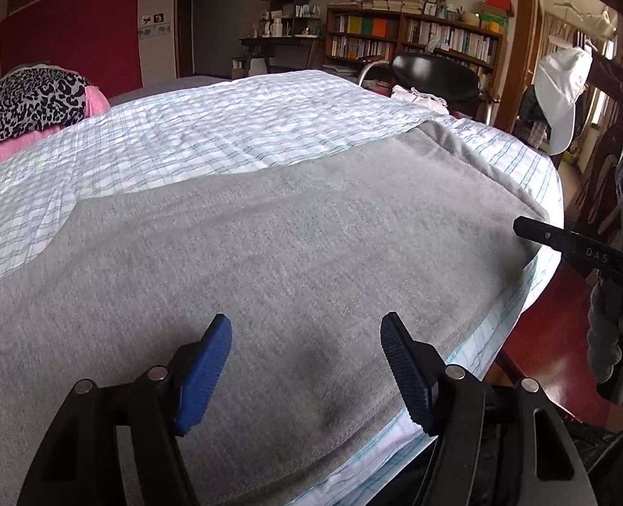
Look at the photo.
### The black chair at [436, 73] closer than 2.4 metres to the lens? Return a boolean.
True

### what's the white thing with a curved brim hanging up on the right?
it looks like a white cap.

### Which is closer to where the photo was taken from, the point at [410, 78] or the point at [370, 93]? Reply in plain English.
Of the point at [370, 93] and the point at [410, 78], the one nearer the lens is the point at [370, 93].

### Is the point at [279, 12] less than 1 metre from the camera? Return a boolean.
False

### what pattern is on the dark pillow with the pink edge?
black and white animal print

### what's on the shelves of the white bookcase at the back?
the bookcase is actually brown wood, and it's holding mostly books.

### Say the depth of the point at [350, 413]. Reply in plain English.
The camera is separated from the point at [350, 413] by 0.12 metres.

